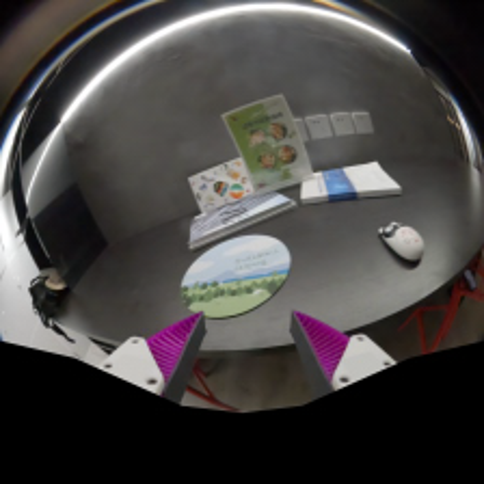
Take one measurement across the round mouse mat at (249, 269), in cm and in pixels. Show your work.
Real span ≈ 20.9 cm
Endpoints: (185, 302), (287, 251)
Span in the image = √((287 − 185)² + (302 − 251)²) = 114 px
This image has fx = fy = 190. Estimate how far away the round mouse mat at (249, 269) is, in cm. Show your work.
Distance from the camera = focal length × real span ÷ span in the image = 190 × 20.9 ÷ 114 = 34.8 cm
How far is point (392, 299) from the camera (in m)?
0.177
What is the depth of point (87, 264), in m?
1.031
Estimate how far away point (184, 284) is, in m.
0.365
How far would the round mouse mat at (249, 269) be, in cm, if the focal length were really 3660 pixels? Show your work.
Distance from the camera = focal length × real span ÷ span in the image = 3660 × 20.9 ÷ 114 = 671.0 cm
